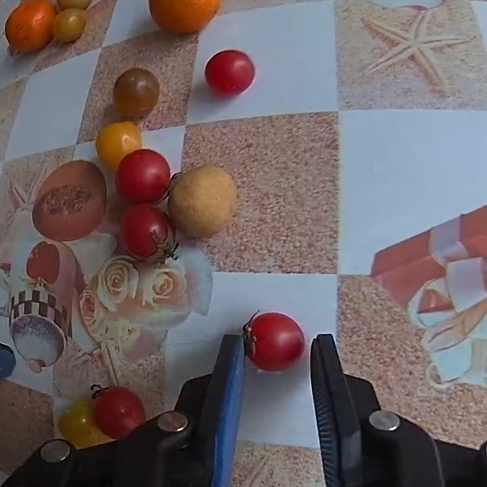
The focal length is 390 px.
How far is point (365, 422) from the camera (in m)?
0.08
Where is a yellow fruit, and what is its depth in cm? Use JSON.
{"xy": [118, 139], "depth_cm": 14.9}
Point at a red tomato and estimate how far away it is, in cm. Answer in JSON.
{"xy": [276, 342], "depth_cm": 12.0}
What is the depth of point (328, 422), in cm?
8.2
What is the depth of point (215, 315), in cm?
14.3
